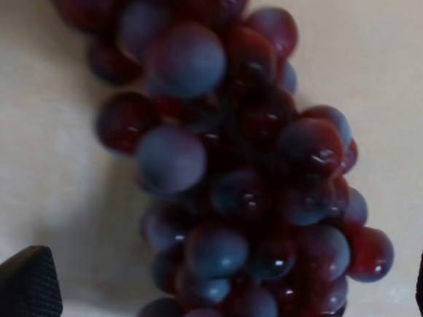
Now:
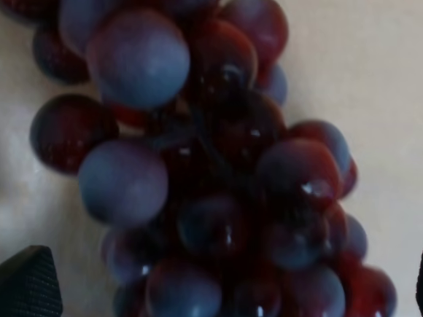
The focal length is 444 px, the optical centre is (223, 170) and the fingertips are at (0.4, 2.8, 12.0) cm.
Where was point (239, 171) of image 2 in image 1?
[259, 150]
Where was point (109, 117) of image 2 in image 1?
[156, 109]
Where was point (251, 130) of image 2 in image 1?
[268, 114]
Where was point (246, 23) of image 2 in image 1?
[266, 30]
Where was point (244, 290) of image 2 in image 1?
[265, 246]
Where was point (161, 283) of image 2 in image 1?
[198, 240]
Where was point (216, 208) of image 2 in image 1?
[243, 178]
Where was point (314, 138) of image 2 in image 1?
[322, 117]
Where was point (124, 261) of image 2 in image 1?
[163, 231]
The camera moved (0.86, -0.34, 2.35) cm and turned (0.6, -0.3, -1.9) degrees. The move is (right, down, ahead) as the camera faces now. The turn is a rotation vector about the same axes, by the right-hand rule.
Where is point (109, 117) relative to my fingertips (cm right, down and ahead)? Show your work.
In image 1: (156, 109)
Lens distortion: small
Without the rotation = (156, 109) rotated by (-0.6, 0.3, 1.9) degrees = (160, 112)
Disparity in x = 160 - 109 = 51 px
Pixels from centre = 160 - 223 = -63 px
Depth = (focal length * move right - pixels from centre * move ahead) / disparity = (444 * 0.86 - (-63) * 2.35) / 51 = (381.84 - (-148.05)) / 51 = 529.89 / 51 = 10.4 cm
Right of the camera = (x - centre x) * depth / focal length = (109 - 223) * 10.4 / 444 = -2.7 cm
Down from the camera = (y - centre y) * depth / focal length = (117 - 170) * 10.4 / 444 = -1.2 cm
From the fingertips = (right, down, depth) - fingertips = (-2.7, -1.2, 10.4) - (0.4, 2.8, 12.0) = (-3.1, -4.0, -1.6) cm
Is that point where the fingertips would close? no
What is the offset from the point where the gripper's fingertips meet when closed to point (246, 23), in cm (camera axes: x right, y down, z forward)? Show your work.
In image 1: (266, 30)
Lens distortion: small
Without the rotation = (266, 30) rotated by (-0.6, 0.3, 1.9) degrees = (273, 37)
Disparity in x = 273 - 246 = 27 px
Pixels from centre = 273 - 223 = 50 px
Depth = (focal length * move right - pixels from centre * move ahead) / disparity = (444 * 0.86 - 50 * 2.35) / 27 = (381.84 - 117.5) / 27 = 264.34 / 27 = 9.8 cm
Right of the camera = (x - centre x) * depth / focal length = (246 - 223) * 9.8 / 444 = 0.5 cm
Down from the camera = (y - centre y) * depth / focal length = (23 - 170) * 9.8 / 444 = -3.2 cm
From the fingertips = (right, down, depth) - fingertips = (0.5, -3.2, 9.8) - (0.4, 2.8, 12.0) = (0.1, -6.0, -2.2) cm
Is that point where the fingertips would close? no
